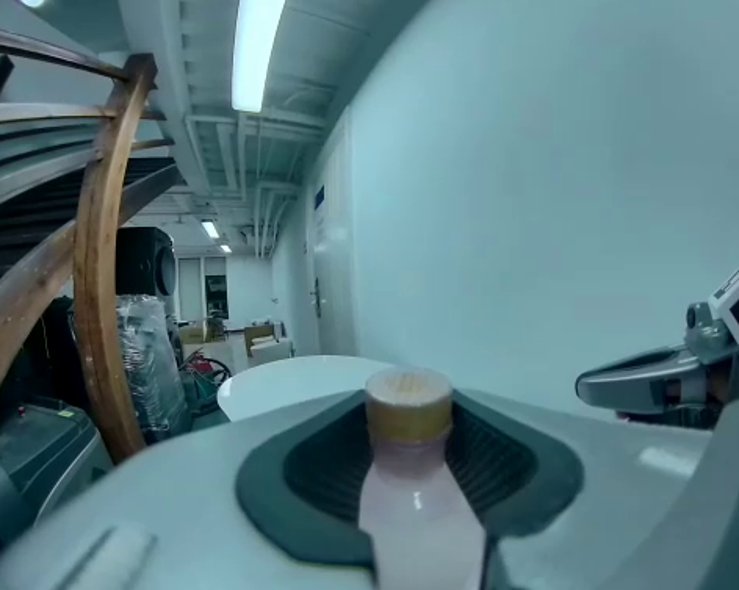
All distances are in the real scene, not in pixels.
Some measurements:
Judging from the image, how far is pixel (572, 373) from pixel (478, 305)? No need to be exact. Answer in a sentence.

It's about 26 cm.

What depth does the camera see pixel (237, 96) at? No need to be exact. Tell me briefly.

Roughly 102 cm from the viewpoint.

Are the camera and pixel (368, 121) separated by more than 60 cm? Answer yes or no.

yes

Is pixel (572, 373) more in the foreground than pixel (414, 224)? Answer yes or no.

yes

